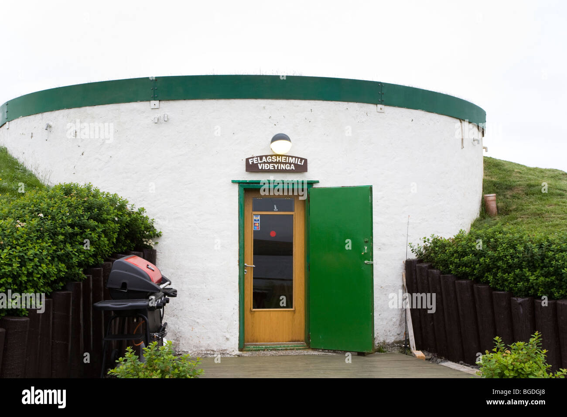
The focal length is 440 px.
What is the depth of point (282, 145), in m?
5.96
